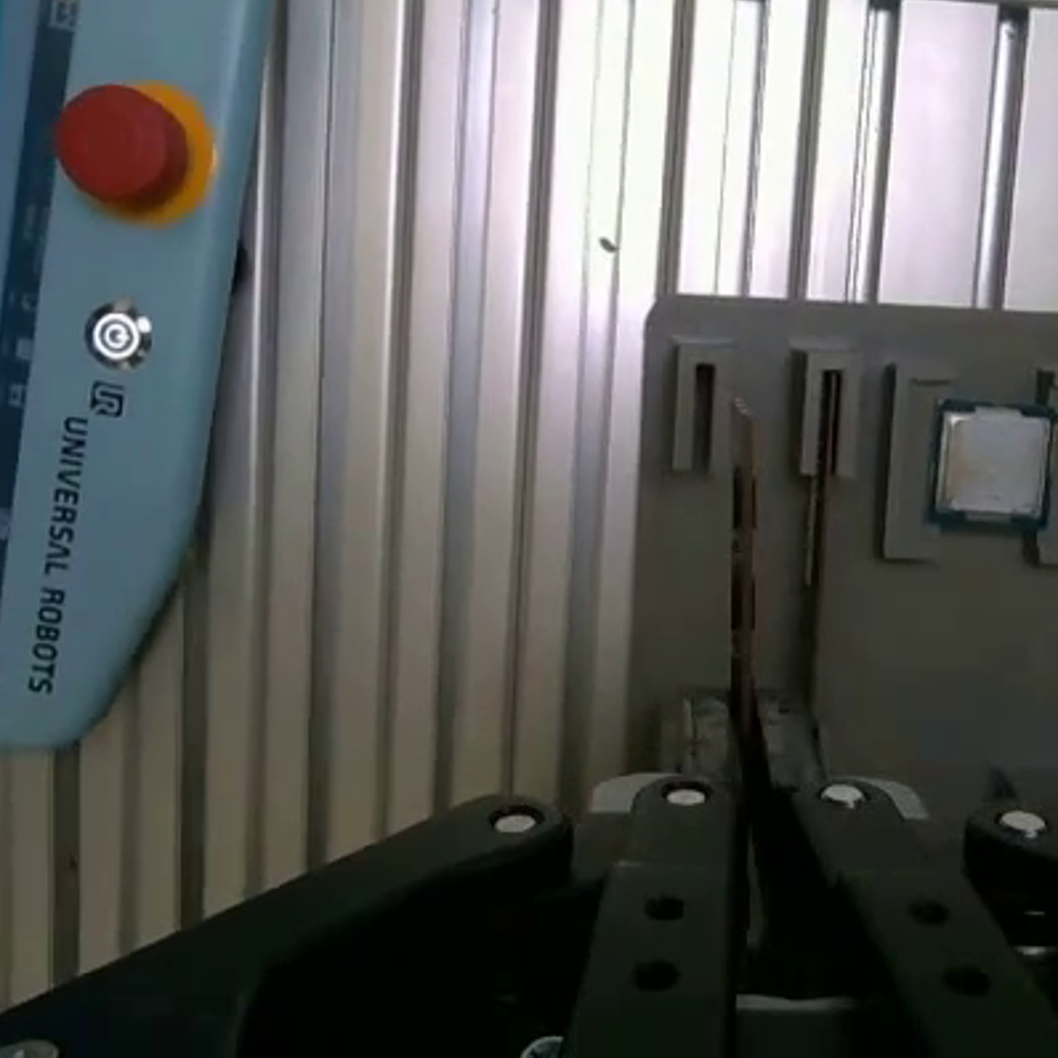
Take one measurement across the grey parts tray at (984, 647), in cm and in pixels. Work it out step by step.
Actual size ≈ 14.5 cm
Edge pixels: (958, 776), (982, 312)
Size in the image = sqrt((982 - 958)^2 + (776 - 312)^2) = 465 px
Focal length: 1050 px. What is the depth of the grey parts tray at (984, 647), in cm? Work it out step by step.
Distance = focal length * actual size / size in the image = 1050 * 14.5 / 465 = 32.7 cm
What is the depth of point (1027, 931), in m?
0.101
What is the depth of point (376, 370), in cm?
31.9
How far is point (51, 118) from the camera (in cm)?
27.8
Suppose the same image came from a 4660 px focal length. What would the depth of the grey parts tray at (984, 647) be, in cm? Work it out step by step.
Distance = focal length * actual size / size in the image = 4660 * 14.5 / 465 = 145.3 cm
